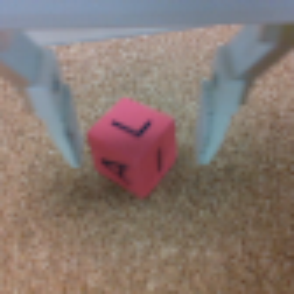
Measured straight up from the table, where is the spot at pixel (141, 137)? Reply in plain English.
It's 3.7cm up.

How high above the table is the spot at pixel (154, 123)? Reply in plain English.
Its height is 3.8cm.

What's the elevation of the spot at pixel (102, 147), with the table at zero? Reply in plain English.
Its height is 3.1cm.

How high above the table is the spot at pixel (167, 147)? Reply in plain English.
It's 2.3cm up.

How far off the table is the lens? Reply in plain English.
The camera is at 17.6cm.

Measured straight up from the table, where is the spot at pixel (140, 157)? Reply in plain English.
Its height is 3.4cm.

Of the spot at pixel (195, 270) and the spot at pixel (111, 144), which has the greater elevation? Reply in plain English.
It's the spot at pixel (111, 144).

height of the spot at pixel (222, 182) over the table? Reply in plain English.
Its height is 0.0cm.

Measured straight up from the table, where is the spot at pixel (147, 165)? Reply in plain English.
Its height is 2.4cm.

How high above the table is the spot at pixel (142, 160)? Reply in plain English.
Its height is 3.2cm.

